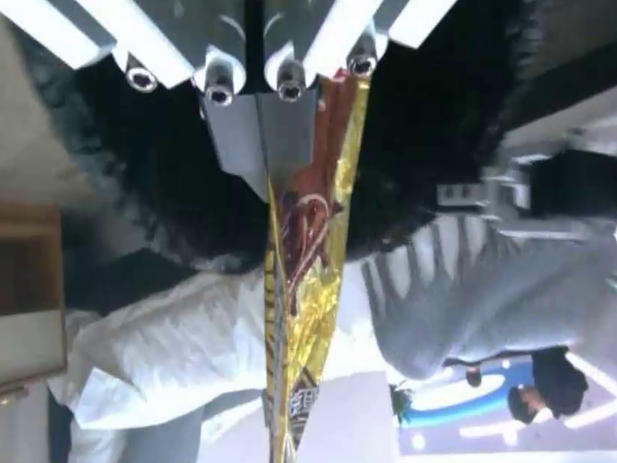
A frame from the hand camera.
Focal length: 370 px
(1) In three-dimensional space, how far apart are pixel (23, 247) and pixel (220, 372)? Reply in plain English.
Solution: I'd say 92.8 centimeters.
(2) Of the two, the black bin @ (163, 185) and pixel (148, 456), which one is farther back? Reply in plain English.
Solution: Pixel (148, 456) is further away.
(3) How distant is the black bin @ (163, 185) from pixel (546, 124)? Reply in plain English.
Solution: Roughly 67.6 centimeters.
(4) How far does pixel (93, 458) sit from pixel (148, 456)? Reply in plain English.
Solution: Approximately 20.6 centimeters.
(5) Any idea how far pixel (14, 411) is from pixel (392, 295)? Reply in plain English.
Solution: roughly 145.3 centimeters
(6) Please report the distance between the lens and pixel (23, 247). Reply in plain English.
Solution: Close to 132.8 centimeters.
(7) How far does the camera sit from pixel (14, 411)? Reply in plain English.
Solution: 133.8 centimeters, roughly.
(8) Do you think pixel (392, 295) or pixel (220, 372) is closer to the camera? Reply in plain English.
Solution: That would be pixel (392, 295).
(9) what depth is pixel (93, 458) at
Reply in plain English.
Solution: Maybe 137.5 centimeters.
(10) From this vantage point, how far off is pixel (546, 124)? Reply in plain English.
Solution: The camera is 65.0 centimeters from pixel (546, 124).
